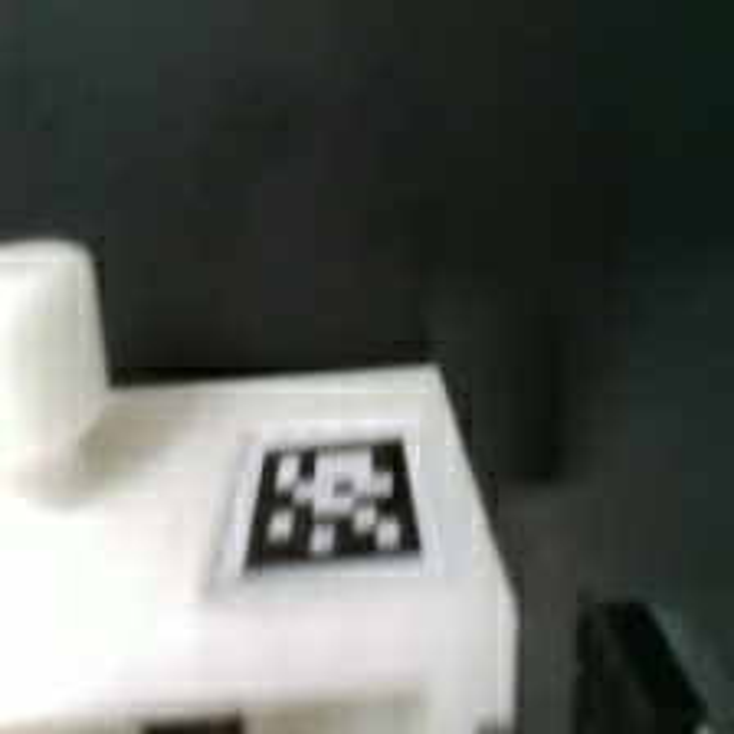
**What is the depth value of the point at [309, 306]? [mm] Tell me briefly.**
About 91 mm from the camera.

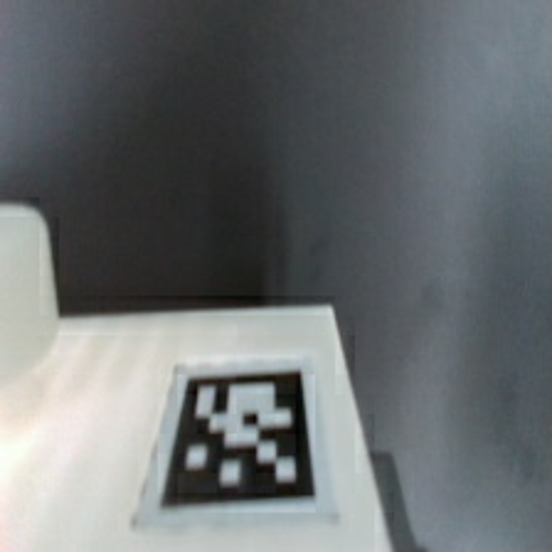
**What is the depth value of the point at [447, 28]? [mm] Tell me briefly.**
About 94 mm from the camera.

